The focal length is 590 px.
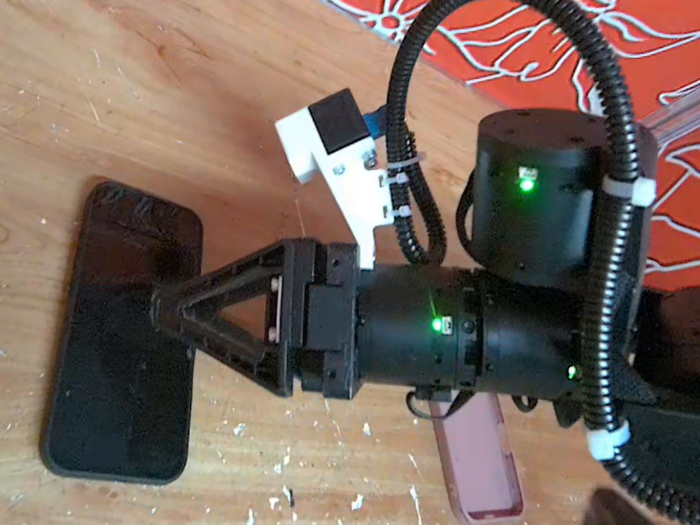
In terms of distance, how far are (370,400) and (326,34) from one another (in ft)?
1.09

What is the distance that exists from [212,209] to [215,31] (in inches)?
6.32

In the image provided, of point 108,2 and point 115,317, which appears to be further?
point 108,2

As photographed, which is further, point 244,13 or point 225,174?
point 244,13

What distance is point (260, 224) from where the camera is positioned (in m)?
0.42

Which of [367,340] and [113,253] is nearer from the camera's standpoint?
[367,340]

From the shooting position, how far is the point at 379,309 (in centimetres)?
27.7

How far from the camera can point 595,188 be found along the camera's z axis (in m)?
0.24

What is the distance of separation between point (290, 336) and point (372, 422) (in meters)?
0.18

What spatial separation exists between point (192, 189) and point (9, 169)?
0.388ft

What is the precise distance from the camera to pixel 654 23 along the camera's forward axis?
740 mm

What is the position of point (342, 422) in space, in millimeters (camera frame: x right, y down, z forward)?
(-8, 96, 407)

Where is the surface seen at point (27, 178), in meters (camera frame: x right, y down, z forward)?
(-0.183, -0.045, 0.311)

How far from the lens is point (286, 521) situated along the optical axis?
352 millimetres

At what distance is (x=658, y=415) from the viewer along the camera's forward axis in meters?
0.24

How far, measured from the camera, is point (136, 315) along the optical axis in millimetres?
320

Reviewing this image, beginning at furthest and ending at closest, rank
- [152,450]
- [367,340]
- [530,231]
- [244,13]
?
[244,13] → [152,450] → [367,340] → [530,231]

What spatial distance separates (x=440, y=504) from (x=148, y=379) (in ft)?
0.76

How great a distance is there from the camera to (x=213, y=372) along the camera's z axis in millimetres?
353

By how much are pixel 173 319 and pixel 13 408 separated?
0.08 meters

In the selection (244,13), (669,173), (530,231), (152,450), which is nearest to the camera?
(530,231)

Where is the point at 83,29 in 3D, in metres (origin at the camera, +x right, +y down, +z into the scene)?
(-0.184, -0.150, 0.372)

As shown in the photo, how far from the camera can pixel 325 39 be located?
0.57 m
